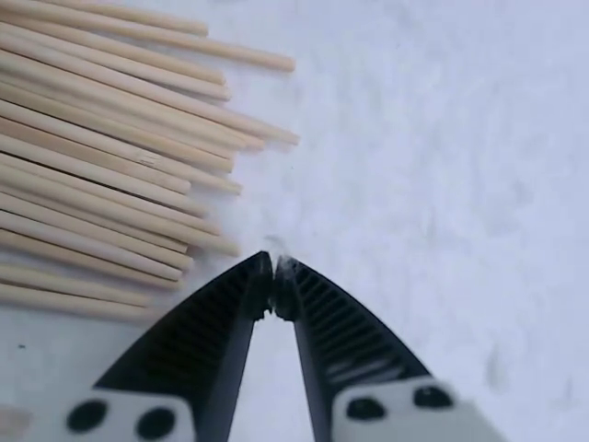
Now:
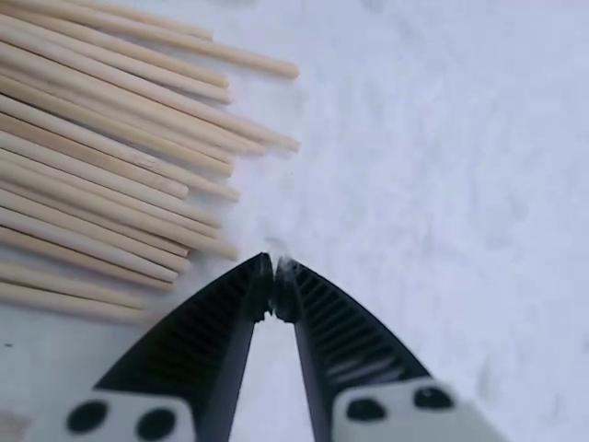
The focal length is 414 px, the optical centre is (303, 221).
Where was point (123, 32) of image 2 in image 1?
[119, 33]
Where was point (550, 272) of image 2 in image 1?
[555, 258]
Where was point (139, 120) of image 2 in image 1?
[138, 120]
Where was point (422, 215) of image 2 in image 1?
[424, 206]
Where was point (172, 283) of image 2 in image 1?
[176, 281]
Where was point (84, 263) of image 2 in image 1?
[88, 264]
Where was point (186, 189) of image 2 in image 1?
[188, 184]
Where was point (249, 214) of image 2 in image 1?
[250, 209]
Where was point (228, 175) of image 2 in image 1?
[229, 171]
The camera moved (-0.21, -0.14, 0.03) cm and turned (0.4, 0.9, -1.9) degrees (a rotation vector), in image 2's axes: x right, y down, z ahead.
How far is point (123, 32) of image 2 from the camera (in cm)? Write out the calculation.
In image 1: (119, 33)
Lens distortion: small
With the camera's turn undone = (119, 33) rotated by (-0.4, -0.9, 1.9) degrees = (118, 29)
Shift in x = 118 - 123 = -5 px, too small to triangulate
Depth ~ 16.6 cm
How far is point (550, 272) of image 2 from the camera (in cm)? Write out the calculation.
In image 1: (555, 258)
Lens distortion: small
With the camera's turn undone = (555, 258) rotated by (-0.4, -0.9, 1.9) degrees = (545, 269)
Shift in x = 545 - 550 = -5 px, too small to triangulate
Depth ~ 19.9 cm
